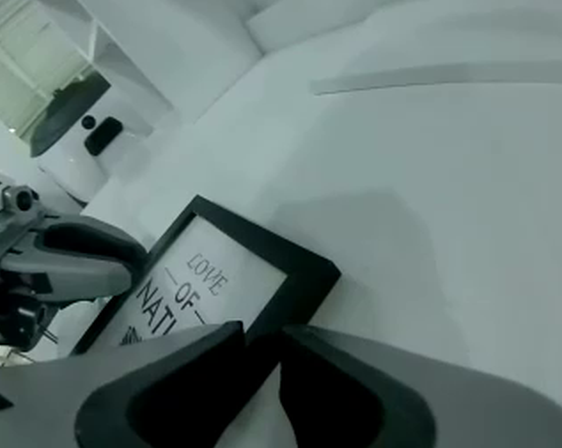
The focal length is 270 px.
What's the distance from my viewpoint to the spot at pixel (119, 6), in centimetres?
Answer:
Roughly 31.3 cm.
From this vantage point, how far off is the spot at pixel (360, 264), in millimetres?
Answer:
The camera is 133 mm from the spot at pixel (360, 264).
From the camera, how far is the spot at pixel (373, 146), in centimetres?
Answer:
17.4 cm or so.
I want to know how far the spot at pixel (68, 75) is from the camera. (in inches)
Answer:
Its depth is about 154.9 in.
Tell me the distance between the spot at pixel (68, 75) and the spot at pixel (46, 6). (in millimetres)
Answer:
Roughly 5666 mm in a straight line.
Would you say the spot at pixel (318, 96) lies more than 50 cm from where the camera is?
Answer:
no
